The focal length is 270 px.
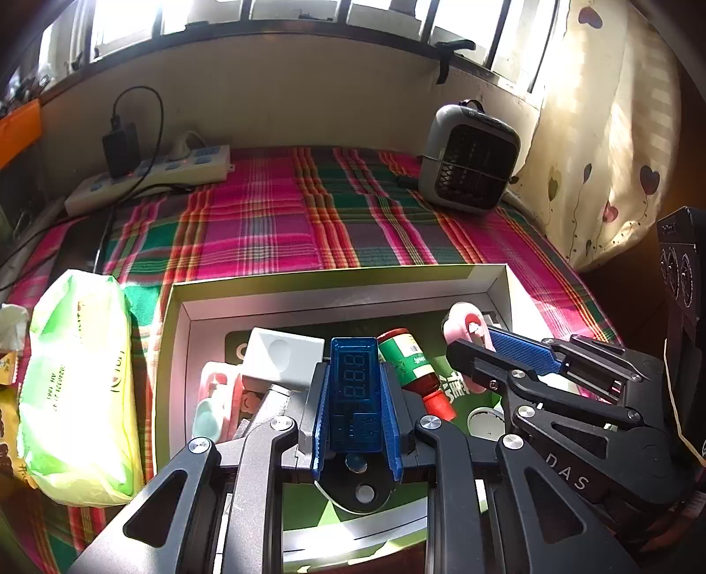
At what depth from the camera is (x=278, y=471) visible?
6.2cm

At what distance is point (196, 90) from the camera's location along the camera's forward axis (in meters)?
0.254

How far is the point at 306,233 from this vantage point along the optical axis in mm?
236

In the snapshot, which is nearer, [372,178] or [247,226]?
[247,226]

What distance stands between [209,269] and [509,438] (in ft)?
0.697

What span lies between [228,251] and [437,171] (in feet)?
0.789

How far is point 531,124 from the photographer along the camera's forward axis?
0.369 meters

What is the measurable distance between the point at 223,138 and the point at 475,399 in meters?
0.455

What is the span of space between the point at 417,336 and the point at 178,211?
0.838 feet

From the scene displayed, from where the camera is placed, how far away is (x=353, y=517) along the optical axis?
10.2 centimetres

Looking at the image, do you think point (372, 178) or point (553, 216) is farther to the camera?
point (553, 216)

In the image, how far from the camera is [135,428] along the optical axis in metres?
0.098

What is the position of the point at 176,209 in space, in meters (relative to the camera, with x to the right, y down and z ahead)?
(-0.184, -0.096, 0.232)

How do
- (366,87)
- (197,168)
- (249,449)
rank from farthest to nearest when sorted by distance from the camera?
(366,87) > (197,168) > (249,449)

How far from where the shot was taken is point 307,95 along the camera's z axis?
32.0 centimetres

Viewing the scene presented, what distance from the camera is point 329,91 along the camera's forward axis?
1.061 ft

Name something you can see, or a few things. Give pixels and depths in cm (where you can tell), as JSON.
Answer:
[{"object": "curtain", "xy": [609, 132]}, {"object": "clear blue digital meter", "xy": [354, 389]}, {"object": "white charger block", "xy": [282, 357], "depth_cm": 13.3}, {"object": "power strip", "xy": [150, 176], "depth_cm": 23.9}, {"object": "green tissue pack", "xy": [75, 383]}, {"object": "small grey heater", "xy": [470, 159], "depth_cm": 26.4}]

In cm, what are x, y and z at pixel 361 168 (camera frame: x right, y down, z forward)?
(1.3, -18.8, 35.7)
